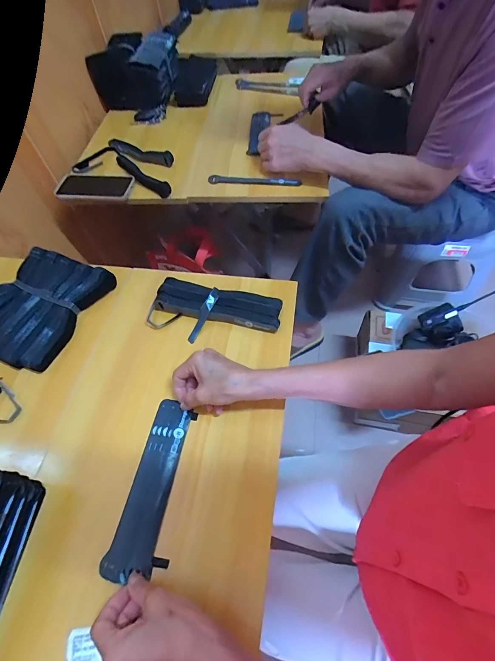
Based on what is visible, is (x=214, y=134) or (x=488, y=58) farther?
(x=214, y=134)

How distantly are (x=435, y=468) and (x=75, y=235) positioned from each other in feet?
2.979

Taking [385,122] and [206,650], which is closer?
[206,650]

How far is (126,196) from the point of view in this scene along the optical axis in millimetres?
704

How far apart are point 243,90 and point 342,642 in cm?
121.8

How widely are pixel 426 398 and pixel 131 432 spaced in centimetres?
36.2

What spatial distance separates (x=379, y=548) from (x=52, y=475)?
0.389m

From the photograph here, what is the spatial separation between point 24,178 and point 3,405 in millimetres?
500

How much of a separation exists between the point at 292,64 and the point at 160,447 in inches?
52.44

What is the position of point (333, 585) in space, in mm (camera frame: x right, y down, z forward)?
(109, 323, 411)

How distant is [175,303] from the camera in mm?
514

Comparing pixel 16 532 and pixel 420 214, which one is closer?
pixel 16 532

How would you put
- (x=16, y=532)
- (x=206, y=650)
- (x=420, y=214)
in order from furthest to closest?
(x=420, y=214) > (x=16, y=532) > (x=206, y=650)

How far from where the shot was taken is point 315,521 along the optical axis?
441mm

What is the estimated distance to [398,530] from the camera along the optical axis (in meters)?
0.319

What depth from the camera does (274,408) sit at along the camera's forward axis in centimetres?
43.2

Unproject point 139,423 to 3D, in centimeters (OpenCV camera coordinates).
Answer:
(-14.6, 12.5, 43.6)

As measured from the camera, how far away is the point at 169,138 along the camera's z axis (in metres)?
0.902

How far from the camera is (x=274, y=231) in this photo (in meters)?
1.324

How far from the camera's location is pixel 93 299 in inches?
21.39

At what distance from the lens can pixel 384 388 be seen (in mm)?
356

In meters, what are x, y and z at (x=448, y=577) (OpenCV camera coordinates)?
(0.148, 0.181, 0.238)

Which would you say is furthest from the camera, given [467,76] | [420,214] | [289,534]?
[420,214]
